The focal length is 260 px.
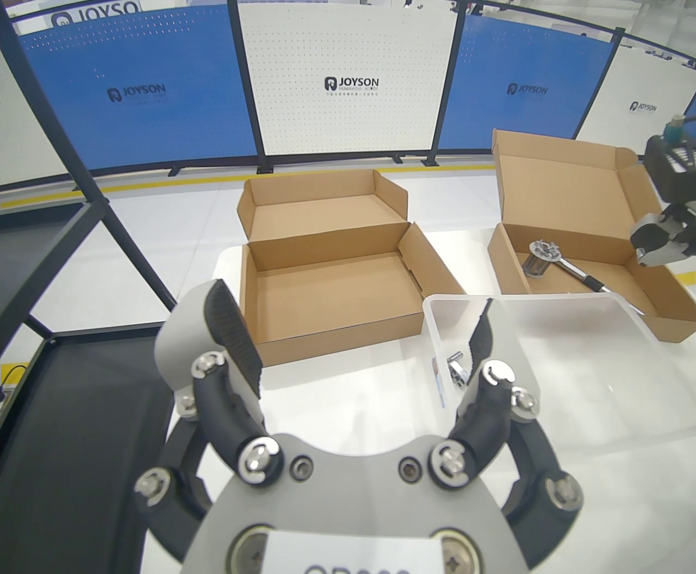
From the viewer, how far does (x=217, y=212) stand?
5.468ft

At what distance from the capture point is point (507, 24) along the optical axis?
5.159 ft

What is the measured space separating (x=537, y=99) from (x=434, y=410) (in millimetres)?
2716

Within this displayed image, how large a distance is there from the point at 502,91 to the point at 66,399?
284.7 cm

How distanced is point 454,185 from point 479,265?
182.8cm

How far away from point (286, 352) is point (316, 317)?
0.095 metres

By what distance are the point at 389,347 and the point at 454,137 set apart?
7.524ft

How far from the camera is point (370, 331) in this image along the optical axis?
37.7cm

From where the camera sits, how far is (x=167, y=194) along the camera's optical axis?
1.799 metres

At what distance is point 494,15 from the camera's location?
5.302ft

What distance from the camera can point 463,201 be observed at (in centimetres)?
189.4

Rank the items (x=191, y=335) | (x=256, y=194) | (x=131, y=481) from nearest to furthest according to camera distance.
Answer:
(x=191, y=335) < (x=131, y=481) < (x=256, y=194)

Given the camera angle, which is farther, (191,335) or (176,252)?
(176,252)

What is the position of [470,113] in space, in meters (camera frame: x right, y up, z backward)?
(0.995, 1.355, -1.965)

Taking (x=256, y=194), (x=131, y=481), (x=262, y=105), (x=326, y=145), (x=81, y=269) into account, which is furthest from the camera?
(x=326, y=145)

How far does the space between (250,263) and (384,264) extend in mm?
258

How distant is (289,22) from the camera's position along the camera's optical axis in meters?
1.439

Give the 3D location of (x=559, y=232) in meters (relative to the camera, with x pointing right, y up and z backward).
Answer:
(0.449, 0.111, -0.518)

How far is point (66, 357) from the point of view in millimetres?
578

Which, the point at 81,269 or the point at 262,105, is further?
the point at 262,105

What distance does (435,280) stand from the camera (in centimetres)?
44.0

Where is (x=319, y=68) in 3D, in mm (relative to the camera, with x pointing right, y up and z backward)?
(-151, 1414, -1628)

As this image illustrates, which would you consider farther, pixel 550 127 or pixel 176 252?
pixel 550 127
